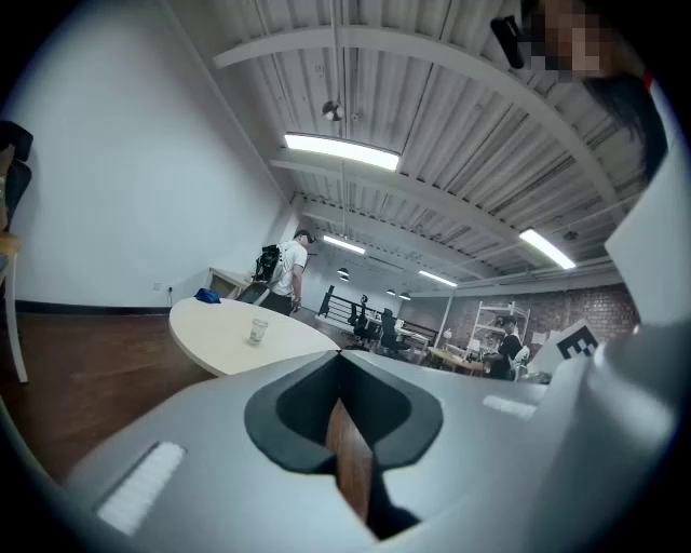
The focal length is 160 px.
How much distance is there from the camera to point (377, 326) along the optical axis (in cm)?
393.2

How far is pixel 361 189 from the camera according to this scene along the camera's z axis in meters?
2.618

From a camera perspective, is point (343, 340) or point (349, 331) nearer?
point (343, 340)

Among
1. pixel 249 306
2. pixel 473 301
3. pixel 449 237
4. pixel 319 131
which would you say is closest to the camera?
pixel 249 306

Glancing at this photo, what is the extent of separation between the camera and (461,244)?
2.887 meters

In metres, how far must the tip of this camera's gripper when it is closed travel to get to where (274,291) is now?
1.601

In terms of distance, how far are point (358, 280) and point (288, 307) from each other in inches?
137.13

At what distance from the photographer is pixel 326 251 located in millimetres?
5100

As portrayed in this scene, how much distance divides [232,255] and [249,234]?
1.593 feet

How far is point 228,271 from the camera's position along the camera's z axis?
7.598 ft

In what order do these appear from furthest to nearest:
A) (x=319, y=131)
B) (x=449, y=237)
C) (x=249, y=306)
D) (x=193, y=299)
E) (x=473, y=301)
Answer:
(x=473, y=301) → (x=449, y=237) → (x=319, y=131) → (x=249, y=306) → (x=193, y=299)

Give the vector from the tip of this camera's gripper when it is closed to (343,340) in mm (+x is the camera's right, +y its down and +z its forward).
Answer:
(60, 1521, 3552)

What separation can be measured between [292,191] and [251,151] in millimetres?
1412

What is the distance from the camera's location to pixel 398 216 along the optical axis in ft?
9.728

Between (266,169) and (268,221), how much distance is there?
103.4 centimetres

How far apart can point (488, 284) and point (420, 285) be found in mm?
1940

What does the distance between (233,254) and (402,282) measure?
4.389 m

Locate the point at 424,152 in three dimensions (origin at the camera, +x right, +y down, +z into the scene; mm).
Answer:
(963, -1398, 1484)

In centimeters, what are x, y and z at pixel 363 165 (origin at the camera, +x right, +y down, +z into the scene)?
(30.5, -148.6, 196.7)

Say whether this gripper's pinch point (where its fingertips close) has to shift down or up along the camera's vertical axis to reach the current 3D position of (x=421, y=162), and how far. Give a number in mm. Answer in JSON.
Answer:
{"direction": "up", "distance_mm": 1426}

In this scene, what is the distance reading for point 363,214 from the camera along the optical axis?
3407mm

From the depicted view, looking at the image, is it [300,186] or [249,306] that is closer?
[249,306]

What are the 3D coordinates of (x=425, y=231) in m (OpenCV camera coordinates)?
(1.748, -0.878, 3.059)

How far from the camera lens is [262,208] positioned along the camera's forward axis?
8.702ft

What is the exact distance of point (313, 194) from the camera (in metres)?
3.320

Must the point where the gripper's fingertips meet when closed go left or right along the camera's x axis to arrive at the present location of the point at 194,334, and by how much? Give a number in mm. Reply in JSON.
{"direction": "left", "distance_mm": 540}
